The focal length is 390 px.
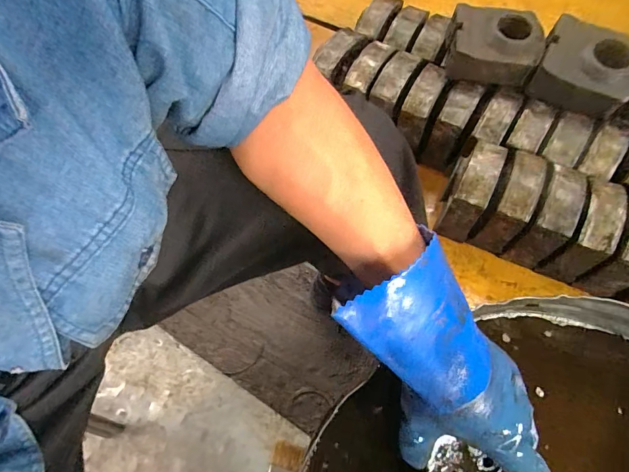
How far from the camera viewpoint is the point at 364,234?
283mm

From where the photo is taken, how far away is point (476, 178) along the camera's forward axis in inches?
30.17

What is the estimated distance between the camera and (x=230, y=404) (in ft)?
2.402

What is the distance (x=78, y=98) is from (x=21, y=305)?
109mm

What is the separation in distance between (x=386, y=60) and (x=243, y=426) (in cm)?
85.5

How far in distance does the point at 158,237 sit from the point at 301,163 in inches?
4.58

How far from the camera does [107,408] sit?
0.747 metres

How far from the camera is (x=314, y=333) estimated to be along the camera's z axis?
81.0 cm

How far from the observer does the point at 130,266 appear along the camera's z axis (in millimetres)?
239

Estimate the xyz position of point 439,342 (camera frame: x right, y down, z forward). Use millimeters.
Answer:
(88, 75, 271)

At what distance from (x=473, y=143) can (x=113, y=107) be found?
2.555 ft

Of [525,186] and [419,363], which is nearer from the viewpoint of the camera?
[419,363]

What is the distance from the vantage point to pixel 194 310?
0.829 meters

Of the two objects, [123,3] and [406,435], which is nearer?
[123,3]

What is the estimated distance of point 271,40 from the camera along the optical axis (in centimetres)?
25.2

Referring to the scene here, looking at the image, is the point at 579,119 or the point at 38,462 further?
the point at 579,119

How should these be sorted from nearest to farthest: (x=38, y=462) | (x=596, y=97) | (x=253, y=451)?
(x=38, y=462) → (x=253, y=451) → (x=596, y=97)

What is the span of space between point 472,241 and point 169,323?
700mm

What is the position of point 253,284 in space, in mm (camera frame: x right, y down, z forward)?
(-138, 109, 860)

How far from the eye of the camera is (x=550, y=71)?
831mm

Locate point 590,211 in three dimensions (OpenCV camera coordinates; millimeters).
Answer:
(519, -46, 738)

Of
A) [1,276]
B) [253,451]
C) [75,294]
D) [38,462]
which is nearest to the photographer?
[1,276]

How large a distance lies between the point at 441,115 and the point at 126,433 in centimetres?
91.8
